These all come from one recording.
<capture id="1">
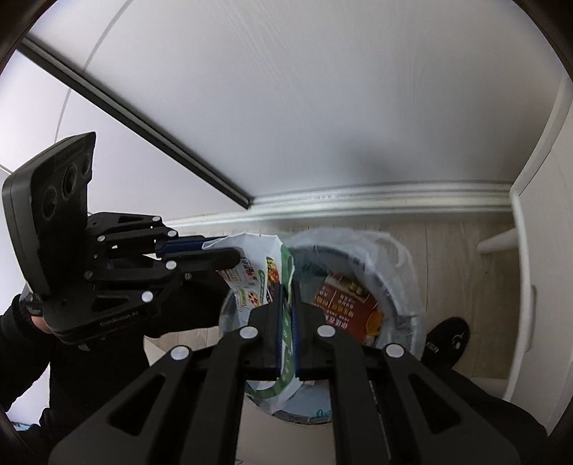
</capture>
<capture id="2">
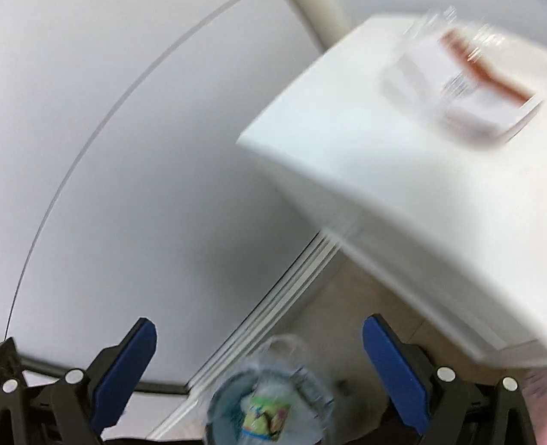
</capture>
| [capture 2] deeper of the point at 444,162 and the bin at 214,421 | the bin at 214,421 |
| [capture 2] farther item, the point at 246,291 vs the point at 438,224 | the point at 246,291 |
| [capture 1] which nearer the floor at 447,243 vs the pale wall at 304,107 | the pale wall |
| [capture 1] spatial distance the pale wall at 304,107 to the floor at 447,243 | 467 mm |
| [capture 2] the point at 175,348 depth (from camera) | 604 mm |
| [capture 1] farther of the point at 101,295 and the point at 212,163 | the point at 212,163 |
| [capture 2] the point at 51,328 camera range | 366 mm |
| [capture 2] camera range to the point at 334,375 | 586 mm |
